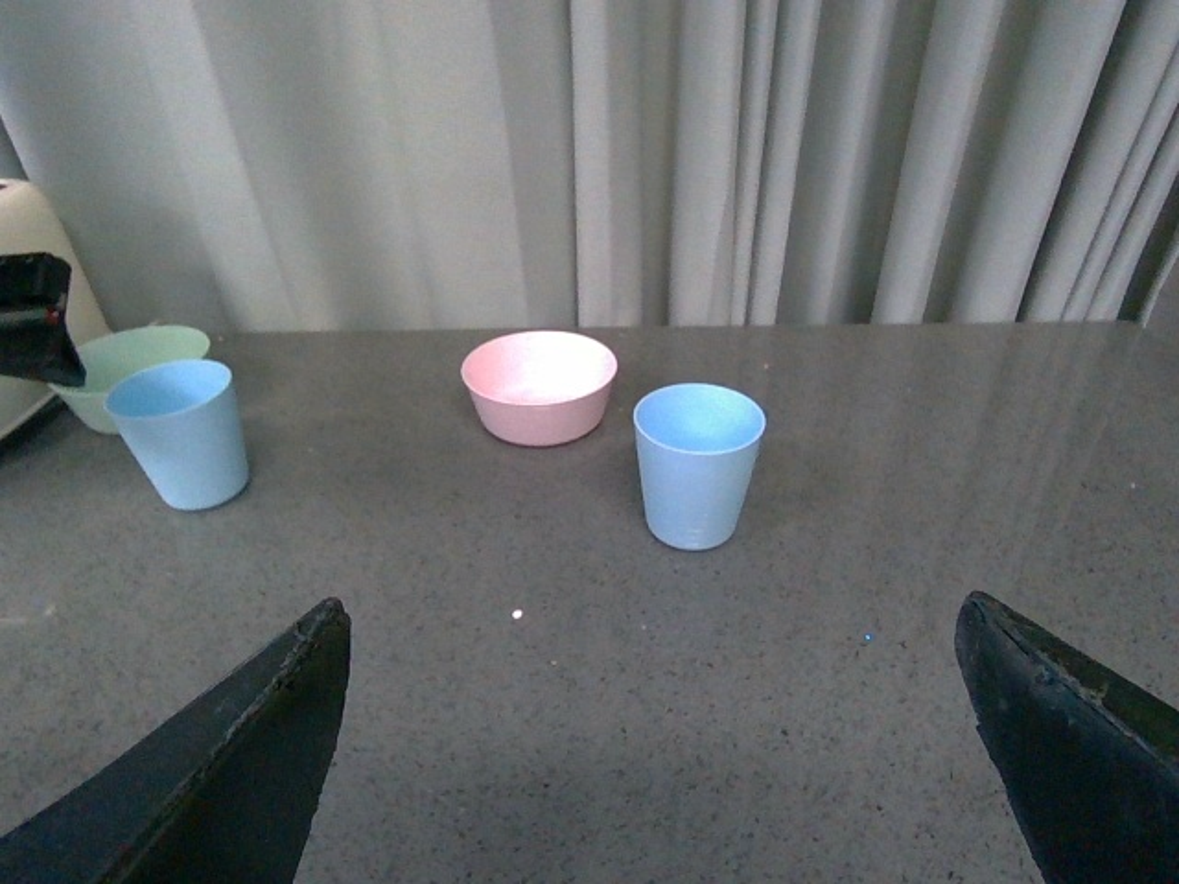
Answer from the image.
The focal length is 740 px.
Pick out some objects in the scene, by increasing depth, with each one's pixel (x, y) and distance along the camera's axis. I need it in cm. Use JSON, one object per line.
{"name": "light blue cup", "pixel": [181, 422], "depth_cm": 45.0}
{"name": "light blue cup", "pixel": [697, 442], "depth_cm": 47.6}
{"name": "pink bowl", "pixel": [525, 387], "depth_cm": 62.3}
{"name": "light green bowl", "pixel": [113, 358], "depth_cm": 63.5}

